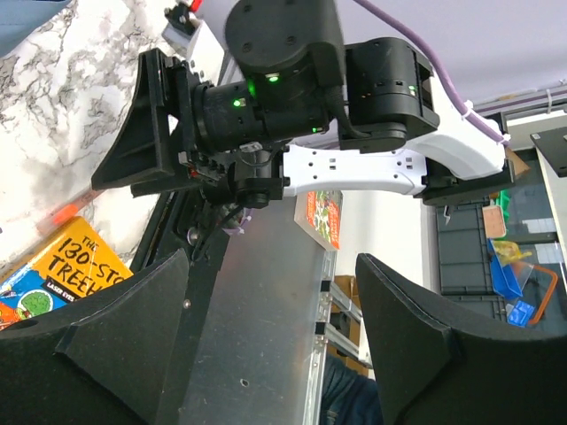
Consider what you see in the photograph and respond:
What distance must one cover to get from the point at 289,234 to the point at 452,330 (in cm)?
71.8

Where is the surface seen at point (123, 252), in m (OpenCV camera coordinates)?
(-0.196, 0.043, 0.415)

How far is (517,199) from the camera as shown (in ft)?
8.50

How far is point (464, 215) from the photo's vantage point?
241.5 centimetres

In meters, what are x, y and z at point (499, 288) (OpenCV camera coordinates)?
(1.311, 0.439, 2.120)

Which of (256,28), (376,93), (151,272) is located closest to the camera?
(151,272)

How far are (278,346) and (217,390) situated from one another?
191 mm

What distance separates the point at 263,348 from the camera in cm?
64.8

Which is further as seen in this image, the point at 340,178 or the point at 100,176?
the point at 340,178

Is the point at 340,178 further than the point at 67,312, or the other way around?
the point at 340,178

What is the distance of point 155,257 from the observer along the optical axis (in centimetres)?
45.5

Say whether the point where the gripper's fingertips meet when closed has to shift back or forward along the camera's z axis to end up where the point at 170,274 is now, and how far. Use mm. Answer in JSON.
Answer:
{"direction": "back", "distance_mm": 23}

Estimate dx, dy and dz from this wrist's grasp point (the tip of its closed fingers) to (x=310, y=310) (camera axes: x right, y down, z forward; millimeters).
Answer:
(65, 207, 690)

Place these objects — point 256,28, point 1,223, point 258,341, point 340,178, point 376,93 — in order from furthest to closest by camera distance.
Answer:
point 258,341, point 340,178, point 1,223, point 376,93, point 256,28

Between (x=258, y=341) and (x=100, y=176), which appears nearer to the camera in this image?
(x=100, y=176)

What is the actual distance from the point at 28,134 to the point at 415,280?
7.642ft

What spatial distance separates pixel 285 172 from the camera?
46.3 centimetres

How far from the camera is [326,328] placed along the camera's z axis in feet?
2.78

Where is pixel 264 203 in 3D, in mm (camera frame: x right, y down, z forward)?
(-30, -19, 473)

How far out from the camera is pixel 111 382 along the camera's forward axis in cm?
8.4

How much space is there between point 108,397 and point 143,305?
0.03 m

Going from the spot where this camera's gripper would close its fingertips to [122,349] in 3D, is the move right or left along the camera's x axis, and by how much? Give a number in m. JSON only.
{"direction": "left", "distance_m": 0.036}

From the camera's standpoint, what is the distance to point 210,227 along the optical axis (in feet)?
1.78

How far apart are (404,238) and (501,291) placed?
67.6 centimetres

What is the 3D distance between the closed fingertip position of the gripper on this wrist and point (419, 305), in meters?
0.07

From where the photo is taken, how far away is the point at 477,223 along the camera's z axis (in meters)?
2.36

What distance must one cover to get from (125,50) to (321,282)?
67.4 cm
